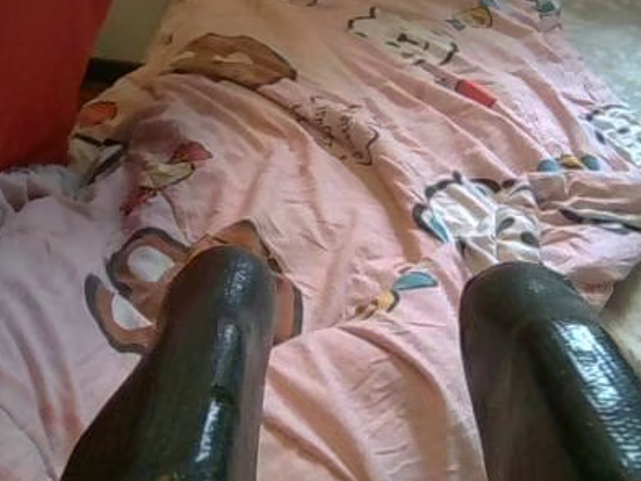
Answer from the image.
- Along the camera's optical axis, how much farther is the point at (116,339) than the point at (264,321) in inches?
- around 9.9 in
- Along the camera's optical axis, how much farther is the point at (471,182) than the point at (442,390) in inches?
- around 10.0 in
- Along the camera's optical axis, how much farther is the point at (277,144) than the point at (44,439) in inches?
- around 10.9 in
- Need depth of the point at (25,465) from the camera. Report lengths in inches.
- around 10.0 in
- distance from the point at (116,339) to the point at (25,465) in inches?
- around 3.8 in
